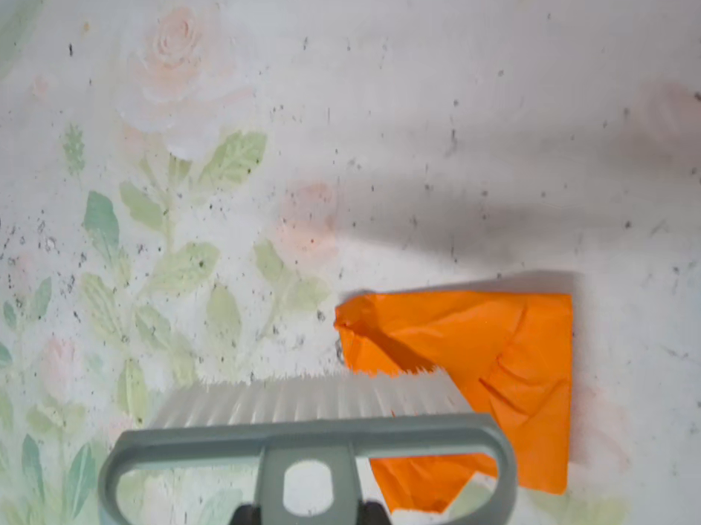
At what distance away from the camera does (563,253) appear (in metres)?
0.227

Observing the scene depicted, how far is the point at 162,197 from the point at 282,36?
0.398 ft

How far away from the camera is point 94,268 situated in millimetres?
337

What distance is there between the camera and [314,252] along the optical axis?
0.273 metres

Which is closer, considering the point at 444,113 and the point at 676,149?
the point at 676,149

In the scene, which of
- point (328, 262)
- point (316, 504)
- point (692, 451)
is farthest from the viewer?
point (328, 262)

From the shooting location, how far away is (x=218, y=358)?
0.296m

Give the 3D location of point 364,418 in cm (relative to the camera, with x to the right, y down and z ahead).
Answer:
(0.3, 3.6, 12.5)

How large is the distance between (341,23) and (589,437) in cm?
22.2

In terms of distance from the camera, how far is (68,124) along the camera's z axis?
350 millimetres

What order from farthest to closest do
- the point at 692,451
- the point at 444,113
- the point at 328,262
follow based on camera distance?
the point at 328,262 > the point at 444,113 > the point at 692,451

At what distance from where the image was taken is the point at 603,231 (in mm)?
221

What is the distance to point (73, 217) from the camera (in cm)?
34.6

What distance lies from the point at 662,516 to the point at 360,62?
23.3cm

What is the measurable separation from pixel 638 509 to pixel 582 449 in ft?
0.091

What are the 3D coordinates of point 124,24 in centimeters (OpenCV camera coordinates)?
(-15.8, -15.5, 33.0)

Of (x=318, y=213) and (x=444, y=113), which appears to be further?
(x=318, y=213)

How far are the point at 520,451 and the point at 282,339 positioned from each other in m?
0.129

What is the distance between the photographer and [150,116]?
31.9 centimetres

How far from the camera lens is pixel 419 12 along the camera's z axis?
0.826 ft

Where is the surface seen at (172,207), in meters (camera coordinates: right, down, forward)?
(-0.116, -0.033, 0.311)

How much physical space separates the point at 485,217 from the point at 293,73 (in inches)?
5.16

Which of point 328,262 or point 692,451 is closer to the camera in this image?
point 692,451
